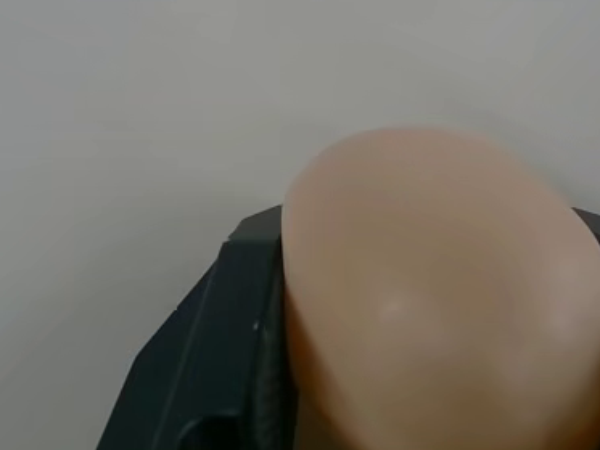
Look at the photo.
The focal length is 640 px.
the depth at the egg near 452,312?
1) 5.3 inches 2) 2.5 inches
2
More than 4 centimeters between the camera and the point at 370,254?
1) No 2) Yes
2
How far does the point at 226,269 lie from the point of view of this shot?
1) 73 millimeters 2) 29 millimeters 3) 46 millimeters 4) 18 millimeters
1
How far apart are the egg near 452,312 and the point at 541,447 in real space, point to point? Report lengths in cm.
1.6 centimeters
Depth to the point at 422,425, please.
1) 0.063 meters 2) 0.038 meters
1
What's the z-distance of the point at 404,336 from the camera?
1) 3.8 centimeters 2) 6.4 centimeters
2
